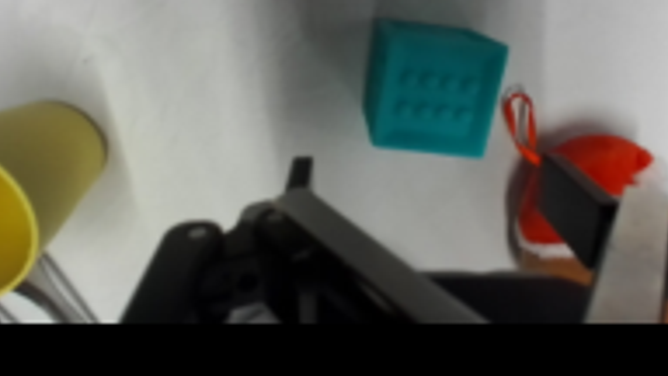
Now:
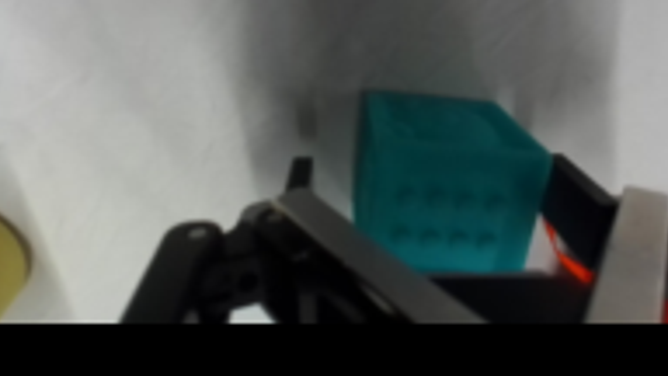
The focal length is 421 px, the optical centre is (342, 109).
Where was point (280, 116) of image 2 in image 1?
[310, 36]
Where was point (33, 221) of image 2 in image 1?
[111, 119]
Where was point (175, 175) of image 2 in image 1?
[227, 83]
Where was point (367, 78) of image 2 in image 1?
[376, 7]
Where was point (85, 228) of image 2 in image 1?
[152, 126]
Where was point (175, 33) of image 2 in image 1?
out of view
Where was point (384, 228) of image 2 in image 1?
[392, 96]
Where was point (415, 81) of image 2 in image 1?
[412, 11]
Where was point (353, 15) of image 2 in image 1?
out of view
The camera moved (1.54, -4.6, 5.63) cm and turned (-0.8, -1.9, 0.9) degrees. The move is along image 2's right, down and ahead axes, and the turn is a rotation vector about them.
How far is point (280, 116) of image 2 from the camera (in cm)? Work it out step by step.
Match in image 1: (310, 36)
Lens distortion: small
Corrected for the turn = (310, 36) rotated by (0.8, 1.9, -0.9) degrees = (323, 30)
Parallax in y = 30 - 116 = -86 px
Pixels from centre = 30 - 109 = -79 px
Depth = (focal length · move down - pixels from centre · move ahead) / parallax = (421 · (-4.6) - (-79) · 5.63) / (-86) = (-1936.6 - (-444.77)) / (-86) = -1491.83 / (-86) = 17.3 cm
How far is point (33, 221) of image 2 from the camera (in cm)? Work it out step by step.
Match in image 1: (111, 119)
Lens distortion: small
Corrected for the turn = (111, 119) rotated by (0.8, 1.9, -0.9) degrees = (129, 116)
Parallax in y = 116 - 221 = -105 px
Pixels from centre = 116 - 109 = 7 px
Depth = (focal length · move down - pixels from centre · move ahead) / parallax = (421 · (-4.6) - 7 · 5.63) / (-105) = (-1936.6 - 39.41) / (-105) = -1976.01 / (-105) = 18.8 cm
